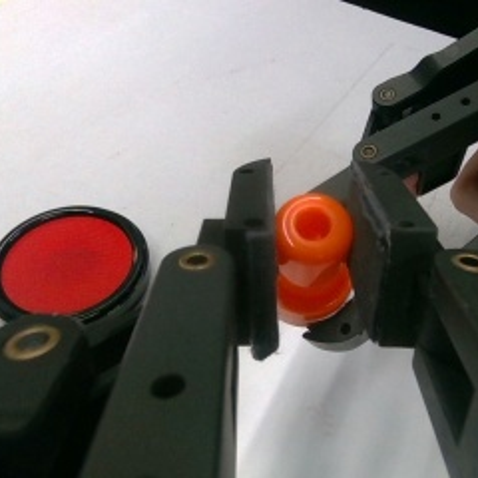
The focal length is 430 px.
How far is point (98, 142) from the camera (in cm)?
26.4
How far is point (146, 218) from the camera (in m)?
0.231
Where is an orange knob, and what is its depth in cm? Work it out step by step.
Pixel: (311, 220)
Endpoints: (312, 194), (316, 321)
Span in the image = sqrt((316 - 312)^2 + (321 - 194)^2) = 127 px
Actual span: about 3.4 cm
Distance from the camera = focal length * actual span / span in the image = 430 * 3.4 / 127 = 11.5 cm
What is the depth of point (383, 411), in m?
0.180
